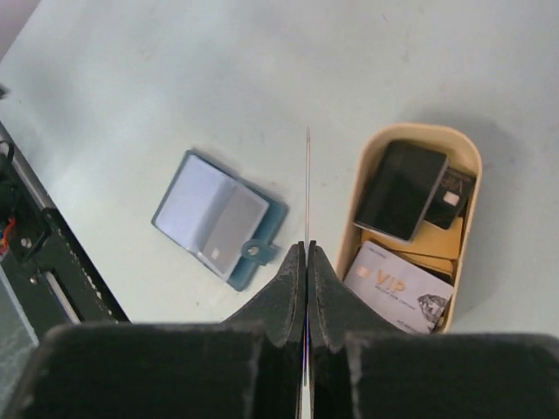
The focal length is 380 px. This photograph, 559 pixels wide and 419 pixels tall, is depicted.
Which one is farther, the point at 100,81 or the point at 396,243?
the point at 100,81

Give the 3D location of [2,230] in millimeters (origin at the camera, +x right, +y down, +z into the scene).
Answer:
(-412, 32, 594)

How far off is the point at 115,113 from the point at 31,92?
0.683 ft

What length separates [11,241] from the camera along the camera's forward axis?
0.59m

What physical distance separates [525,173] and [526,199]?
0.076 feet

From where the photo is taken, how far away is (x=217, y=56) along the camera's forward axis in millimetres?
483

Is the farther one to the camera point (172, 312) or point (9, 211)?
point (9, 211)

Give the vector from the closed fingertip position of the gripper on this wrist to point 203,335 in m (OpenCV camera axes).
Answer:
(-0.018, -0.006, -0.115)

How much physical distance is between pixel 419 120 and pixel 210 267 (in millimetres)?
268

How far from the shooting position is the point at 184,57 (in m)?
0.51

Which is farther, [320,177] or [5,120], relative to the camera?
[5,120]

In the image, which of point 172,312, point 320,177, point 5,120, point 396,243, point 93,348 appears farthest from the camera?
point 5,120

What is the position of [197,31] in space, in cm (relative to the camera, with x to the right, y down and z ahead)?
(-10.6, -23.5, 50.5)

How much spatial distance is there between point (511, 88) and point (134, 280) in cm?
46.6

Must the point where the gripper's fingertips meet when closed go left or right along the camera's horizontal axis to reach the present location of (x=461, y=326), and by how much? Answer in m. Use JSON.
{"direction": "right", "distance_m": 0.146}

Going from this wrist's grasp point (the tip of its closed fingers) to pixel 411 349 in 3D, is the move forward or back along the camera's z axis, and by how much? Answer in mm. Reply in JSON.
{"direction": "back", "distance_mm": 118}

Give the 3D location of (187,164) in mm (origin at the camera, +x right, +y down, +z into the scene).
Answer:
(-109, -54, 462)

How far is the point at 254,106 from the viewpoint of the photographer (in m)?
0.45

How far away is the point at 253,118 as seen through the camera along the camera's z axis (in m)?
0.44

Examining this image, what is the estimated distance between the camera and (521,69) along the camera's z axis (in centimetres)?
32.0

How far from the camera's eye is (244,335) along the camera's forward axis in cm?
3.4

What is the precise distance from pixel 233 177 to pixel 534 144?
30.1cm

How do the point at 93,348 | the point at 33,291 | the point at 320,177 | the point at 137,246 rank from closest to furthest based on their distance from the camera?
the point at 93,348
the point at 320,177
the point at 137,246
the point at 33,291

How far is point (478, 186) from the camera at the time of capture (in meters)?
0.28

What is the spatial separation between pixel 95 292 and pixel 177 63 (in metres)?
0.32

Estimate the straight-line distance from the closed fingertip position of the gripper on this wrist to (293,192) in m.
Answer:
0.26

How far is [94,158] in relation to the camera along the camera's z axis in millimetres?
554
